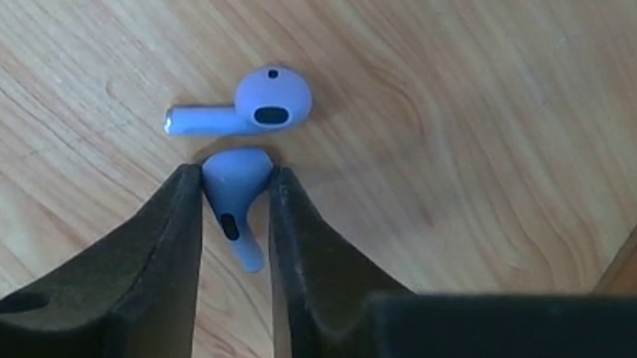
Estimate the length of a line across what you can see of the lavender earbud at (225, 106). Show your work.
Physical size ~ 3.3 cm
Endpoints: (166, 116), (310, 92)
Apparent size = sqrt((310 - 166)**2 + (116 - 92)**2) = 146 px
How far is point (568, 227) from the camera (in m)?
0.154
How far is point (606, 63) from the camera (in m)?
0.135
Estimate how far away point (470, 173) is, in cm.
14.9
